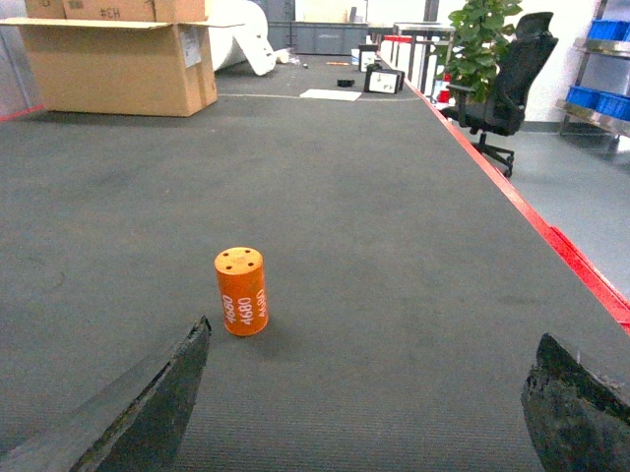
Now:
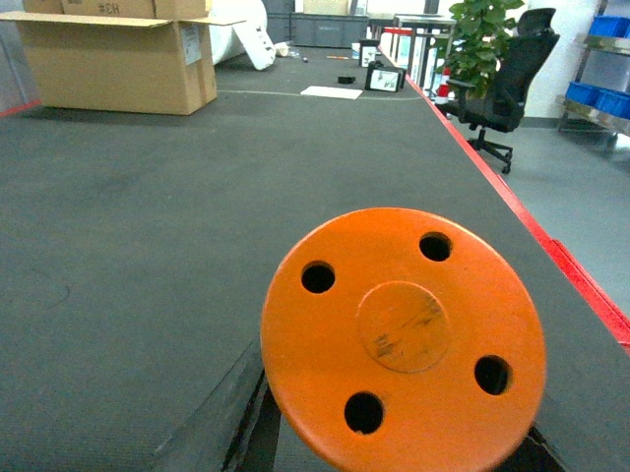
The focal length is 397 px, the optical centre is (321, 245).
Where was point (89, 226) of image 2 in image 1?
[86, 218]
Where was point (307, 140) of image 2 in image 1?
[305, 138]
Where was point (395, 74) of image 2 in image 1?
[393, 76]
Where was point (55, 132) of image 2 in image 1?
[56, 133]
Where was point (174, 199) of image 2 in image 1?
[172, 192]
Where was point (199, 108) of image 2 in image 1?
[199, 110]
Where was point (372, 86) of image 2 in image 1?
[371, 88]
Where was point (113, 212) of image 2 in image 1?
[111, 206]
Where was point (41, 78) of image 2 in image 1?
[44, 82]
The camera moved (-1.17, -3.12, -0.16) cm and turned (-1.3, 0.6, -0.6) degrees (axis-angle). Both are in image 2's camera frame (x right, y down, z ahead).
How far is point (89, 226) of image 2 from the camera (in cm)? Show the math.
Same point in image 1: (86, 218)
Lens distortion: small
Corrected for the turn = (86, 218) rotated by (1.3, -0.6, 0.6) degrees = (80, 206)
Disparity in y = 206 - 226 = -20 px
Pixels from centre = 206 - 245 = -39 px
Depth = (focal length × move down - pixels from centre × move ahead) / disparity = (397 × (-3.12) - (-39) × (-0.16)) / (-20) = (-1238.64 - 6.24) / (-20) = -1244.88 / (-20) = 62.2 cm
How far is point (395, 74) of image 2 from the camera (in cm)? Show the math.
Same point in image 1: (393, 76)
Lens distortion: small
Corrected for the turn = (393, 76) rotated by (1.3, -0.6, 0.6) degrees = (391, 66)
Disparity in y = 66 - 74 = -8 px, too small to triangulate
Depth by eye ≈ 151.0 cm
